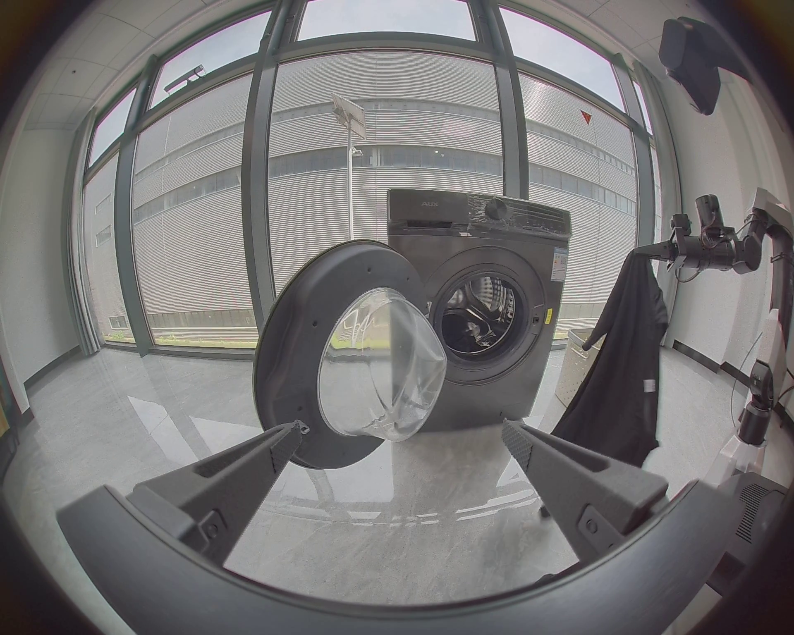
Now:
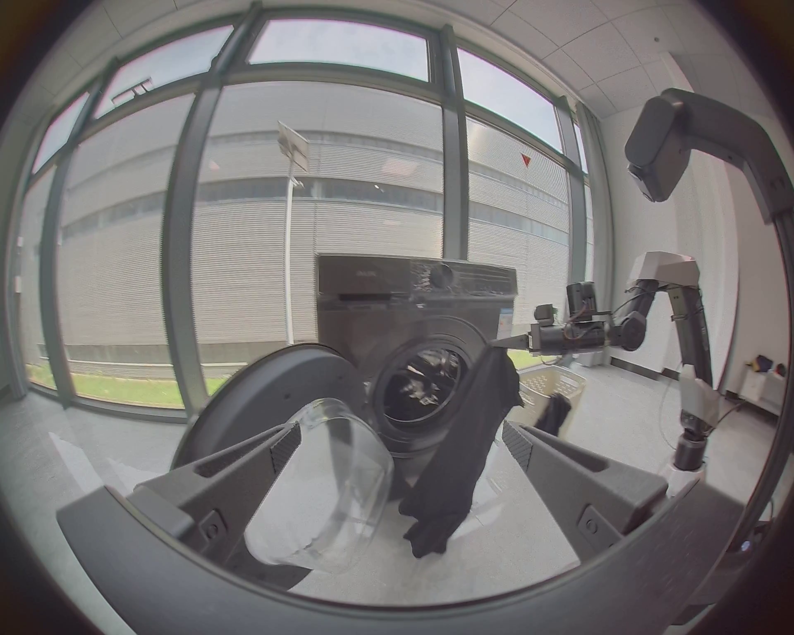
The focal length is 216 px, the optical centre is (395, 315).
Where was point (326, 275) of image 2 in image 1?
[395, 205]
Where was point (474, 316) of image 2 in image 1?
[528, 251]
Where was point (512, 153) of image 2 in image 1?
[571, 110]
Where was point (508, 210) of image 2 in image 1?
[569, 168]
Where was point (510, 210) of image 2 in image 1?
[571, 168]
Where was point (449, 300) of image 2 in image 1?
[503, 232]
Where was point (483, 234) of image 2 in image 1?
[544, 191]
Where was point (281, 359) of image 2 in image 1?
[365, 242]
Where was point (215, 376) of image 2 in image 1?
hidden
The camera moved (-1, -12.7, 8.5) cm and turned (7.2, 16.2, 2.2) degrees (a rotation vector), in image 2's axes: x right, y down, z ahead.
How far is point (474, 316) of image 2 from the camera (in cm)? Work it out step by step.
Same point in image 1: (528, 251)
Lens distortion: too large to triangulate
Depth by eye ≈ 58.3 cm
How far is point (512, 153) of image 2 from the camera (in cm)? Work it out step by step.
Same point in image 1: (571, 110)
Lens distortion: too large to triangulate
Depth by eye ≈ 120.9 cm
